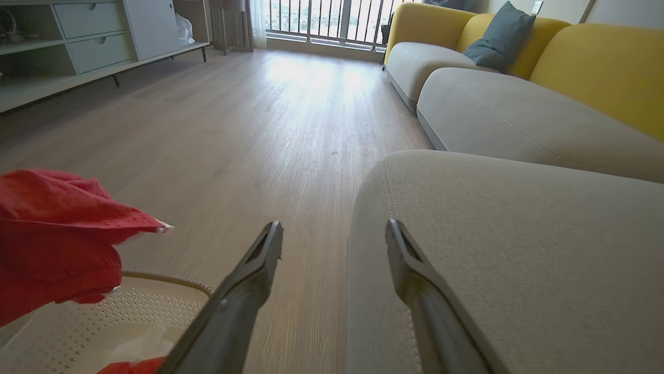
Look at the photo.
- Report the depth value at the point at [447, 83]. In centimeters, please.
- 123.4cm
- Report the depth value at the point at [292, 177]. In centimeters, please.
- 99.0cm
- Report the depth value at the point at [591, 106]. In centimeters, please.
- 103.3cm
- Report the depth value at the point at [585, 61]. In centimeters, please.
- 110.0cm
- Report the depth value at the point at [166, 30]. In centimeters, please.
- 168.3cm
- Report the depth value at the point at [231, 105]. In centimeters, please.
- 154.4cm
